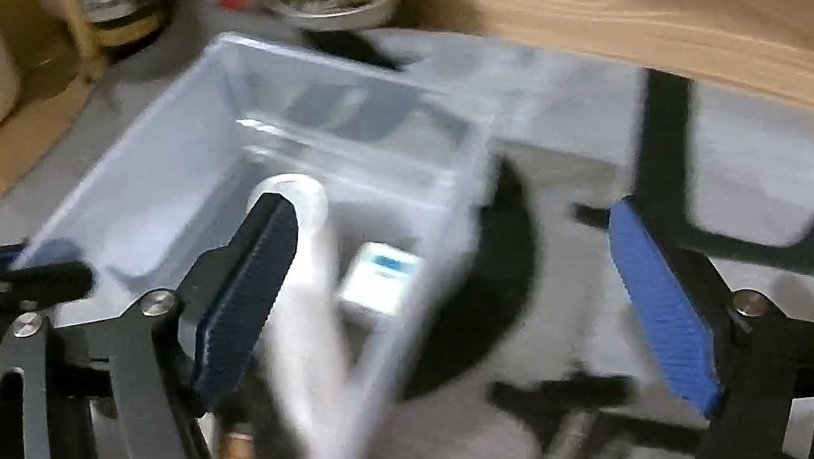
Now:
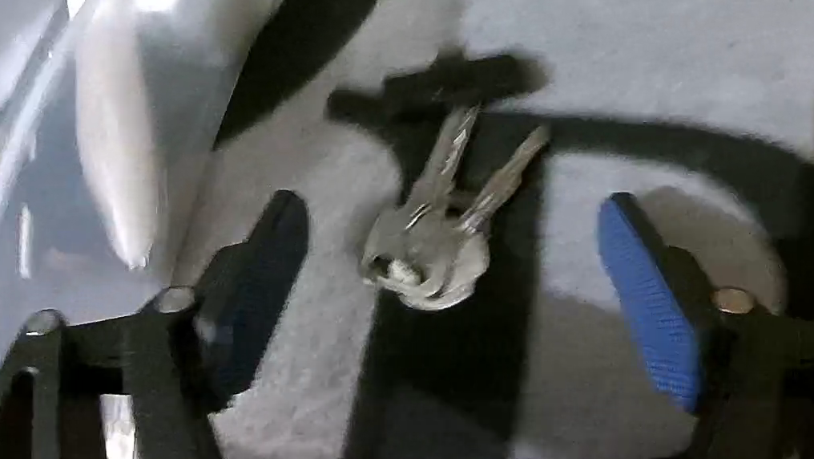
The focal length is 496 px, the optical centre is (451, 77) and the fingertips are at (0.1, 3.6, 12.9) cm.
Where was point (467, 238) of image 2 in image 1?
out of view
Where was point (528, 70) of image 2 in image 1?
[629, 389]
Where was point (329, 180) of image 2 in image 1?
[486, 448]
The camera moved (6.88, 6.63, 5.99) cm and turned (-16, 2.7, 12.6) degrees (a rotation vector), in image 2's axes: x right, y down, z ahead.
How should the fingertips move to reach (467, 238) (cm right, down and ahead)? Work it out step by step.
Same point in image 1: out of view, so can't triangulate
Depth by eye ≈ 11.9 cm
Right of the camera = (x - centre x) · depth / focal length = (467 - 451) · 11.9 / 496 = 0.4 cm
Down from the camera = (y - centre y) · depth / focal length = (238 - 77) · 11.9 / 496 = 3.9 cm
Offset = (right, down, depth) - fingertips = (0.4, 3.9, 11.9) - (0.1, 3.6, 12.9) = (0.3, 0.3, -1.0) cm
If I closed now, would that point be between the fingertips? yes
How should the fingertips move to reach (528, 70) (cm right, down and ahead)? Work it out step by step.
Same point in image 1: (629, 389)
Lens distortion: too large to triangulate
Depth by eye ≈ 15.3 cm
Right of the camera = (x - centre x) · depth / focal length = (528 - 451) · 15.3 / 496 = 2.4 cm
Down from the camera = (y - centre y) · depth / focal length = (70 - 77) · 15.3 / 496 = -0.2 cm
Offset = (right, down, depth) - fingertips = (2.4, -0.2, 15.3) - (0.1, 3.6, 12.9) = (2.3, -3.8, 2.4) cm
If I closed now, would that point be between the fingertips? no
